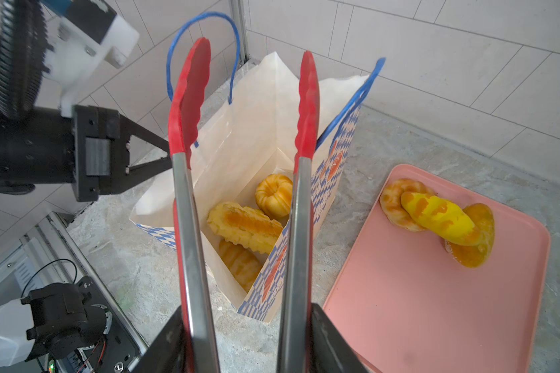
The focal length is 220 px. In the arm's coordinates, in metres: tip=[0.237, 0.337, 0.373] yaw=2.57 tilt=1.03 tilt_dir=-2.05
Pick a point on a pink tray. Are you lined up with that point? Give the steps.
Pink tray: pixel (424, 302)
Going straight down, the gripper lands at: (275, 333)
Error right in the image: about 0.256 m
Error up in the image: about 0.041 m
Image right, in the arm's axes = (cos(yaw), sin(yaw)) = (cos(2.57), sin(2.57)) = (-0.841, 0.541)
Image up, in the arm's axes = (-sin(yaw), cos(yaw)) = (-0.541, -0.841)
Move = error right * image right + error up * image up = 0.256 * (-0.841, 0.541) + 0.041 * (-0.541, -0.841) = (-0.237, 0.104) m
New position = tip + move = (0.237, 0.337) + (-0.237, 0.104) = (0.000, 0.441) m
Length of the move = sqrt((-0.237)^2 + 0.104^2) = 0.259 m
Lined up (within 0.02 m)? 0.259 >= 0.02, so no
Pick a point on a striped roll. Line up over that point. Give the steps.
Striped roll: pixel (240, 264)
Going straight down, the gripper lands at: (275, 333)
Error right in the image: about -0.052 m
Error up in the image: about 0.096 m
Image right, in the arm's axes = (cos(yaw), sin(yaw)) = (cos(2.57), sin(2.57)) = (-0.841, 0.541)
Image up, in the arm's axes = (-sin(yaw), cos(yaw)) = (-0.541, -0.841)
Move = error right * image right + error up * image up = -0.052 * (-0.841, 0.541) + 0.096 * (-0.541, -0.841) = (-0.008, -0.109) m
New position = tip + move = (0.237, 0.337) + (-0.008, -0.109) = (0.229, 0.228) m
Length of the move = sqrt((-0.008)^2 + (-0.109)^2) = 0.109 m
Lined up before moving (within 0.02 m)? 0.109 >= 0.02, so no
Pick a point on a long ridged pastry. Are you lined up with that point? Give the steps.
Long ridged pastry: pixel (243, 226)
Going straight down, the gripper lands at: (275, 333)
Error right in the image: about -0.039 m
Error up in the image: about 0.140 m
Image right, in the arm's axes = (cos(yaw), sin(yaw)) = (cos(2.57), sin(2.57)) = (-0.841, 0.541)
Image up, in the arm's axes = (-sin(yaw), cos(yaw)) = (-0.541, -0.841)
Move = error right * image right + error up * image up = -0.039 * (-0.841, 0.541) + 0.140 * (-0.541, -0.841) = (-0.043, -0.139) m
New position = tip + move = (0.237, 0.337) + (-0.043, -0.139) = (0.194, 0.198) m
Length of the move = sqrt((-0.043)^2 + (-0.139)^2) = 0.145 m
Lined up (within 0.02 m)? 0.145 >= 0.02, so no
